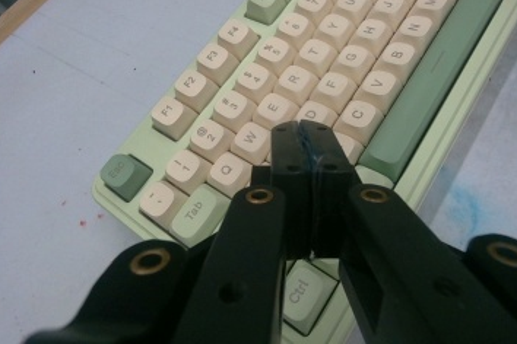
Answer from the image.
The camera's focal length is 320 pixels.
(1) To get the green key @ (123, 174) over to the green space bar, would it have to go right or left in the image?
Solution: right
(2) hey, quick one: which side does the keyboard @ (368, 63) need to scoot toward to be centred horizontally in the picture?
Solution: left
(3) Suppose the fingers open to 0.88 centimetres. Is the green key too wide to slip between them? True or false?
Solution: true
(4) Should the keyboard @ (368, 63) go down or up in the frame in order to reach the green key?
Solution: down
